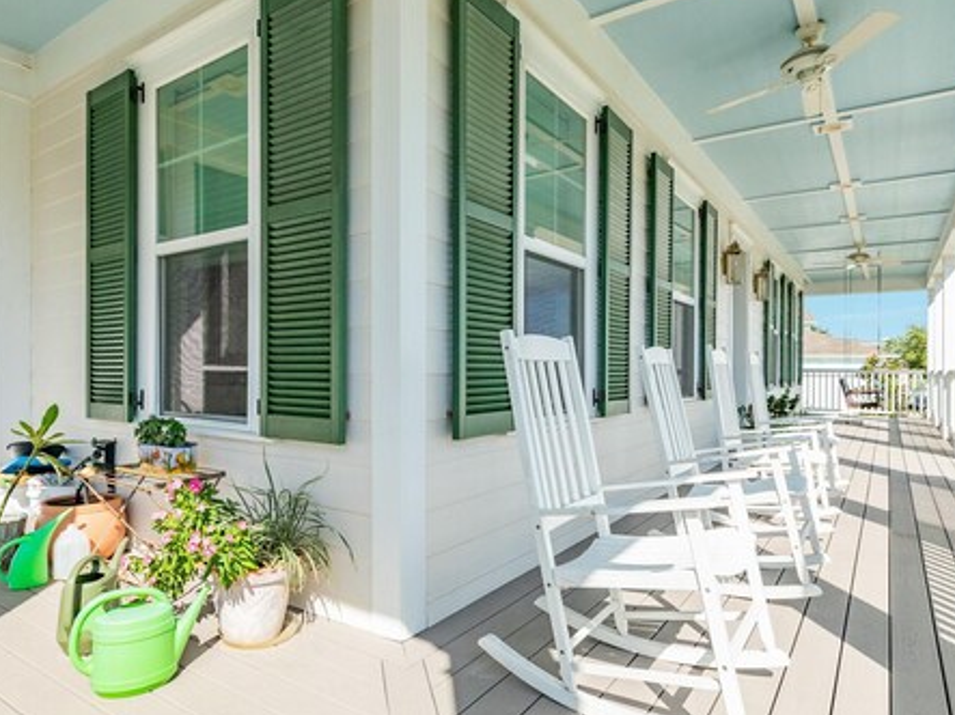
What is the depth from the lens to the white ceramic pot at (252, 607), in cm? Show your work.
Edges: (257, 570), (257, 647)
True span across the line of sight ≈ 26.4 cm
Span in pixels = 647 − 570 = 77 px
Focal length ≈ 650 px
Distance = focal length × true span ÷ span in pixels = 650 × 26.4 ÷ 77 = 222.9 cm
